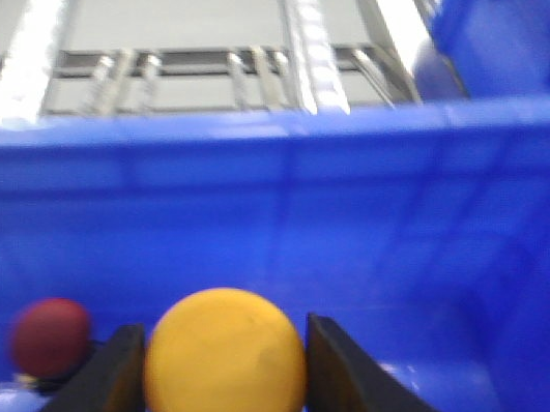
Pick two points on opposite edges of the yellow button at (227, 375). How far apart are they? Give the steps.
Real span ≈ 3.4 cm
Endpoints: (144, 375), (305, 375)
Span in the image = 305 - 144 = 161 px
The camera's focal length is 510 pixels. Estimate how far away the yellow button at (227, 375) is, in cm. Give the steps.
Distance from the camera = focal length × real span / span in the image = 510 × 3.4 / 161 = 10.8 cm
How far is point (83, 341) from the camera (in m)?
0.240
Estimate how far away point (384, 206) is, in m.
0.235
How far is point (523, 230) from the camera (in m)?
0.249
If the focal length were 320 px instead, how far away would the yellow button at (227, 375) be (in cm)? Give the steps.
Distance from the camera = focal length × real span / span in the image = 320 × 3.4 / 161 = 6.8 cm
